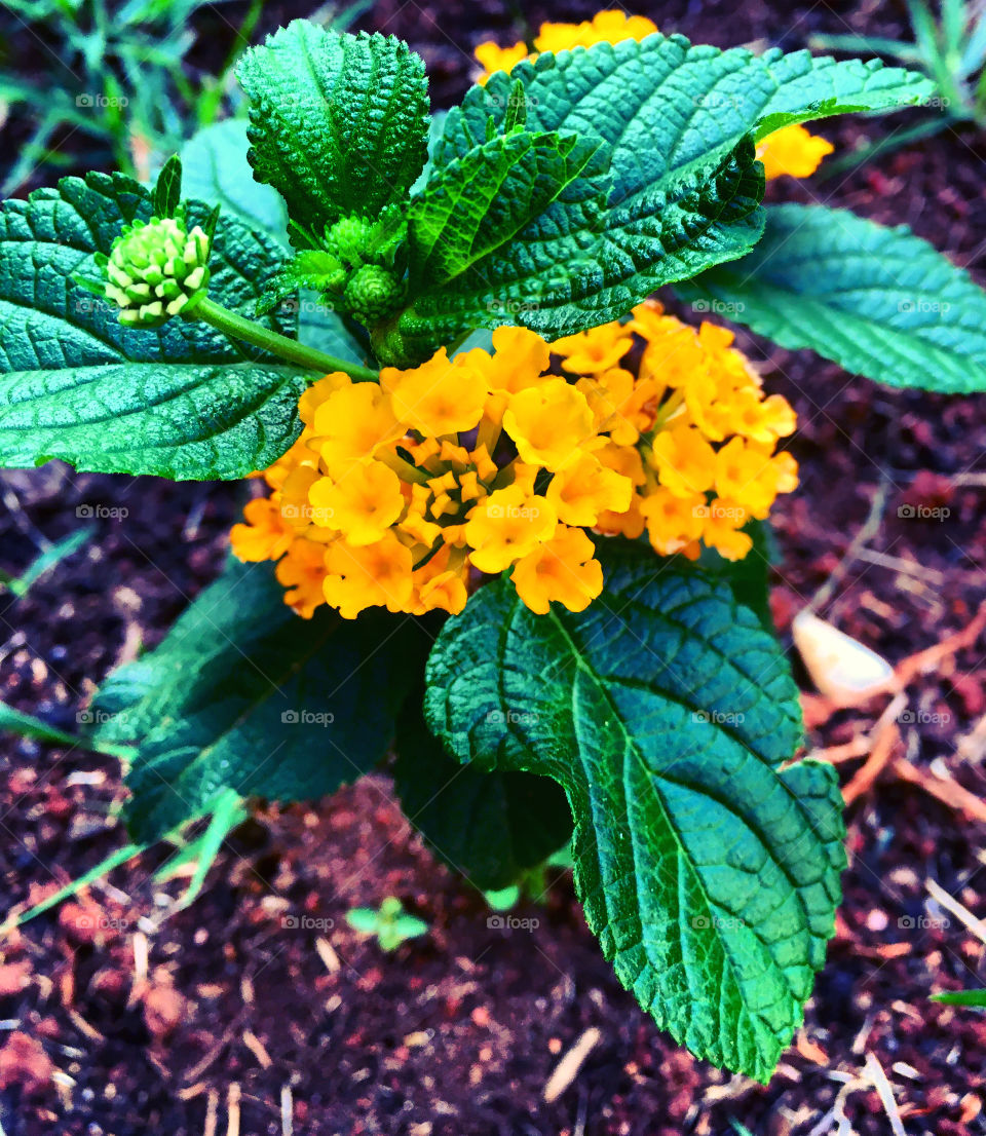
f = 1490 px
Question: Please identify which of the yellow blossom at top edge located at 566,39 and the green stem located at 277,342 is nearest the camera. Reply in plain English.
Answer: Of the yellow blossom at top edge located at 566,39 and the green stem located at 277,342, the one in front from the camera's view is the green stem.

Question: Check the length of the small green sprout located at 386,923. Reply in plain English.
Answer: The true length of the small green sprout located at 386,923, not its pixel size, is 1.2 centimeters.

Question: What's the depth of the yellow flower cluster located at 518,466 in this frame? Reply in plain English.
Answer: From where the picture was taken, the yellow flower cluster located at 518,466 is about 16.5 centimeters away.

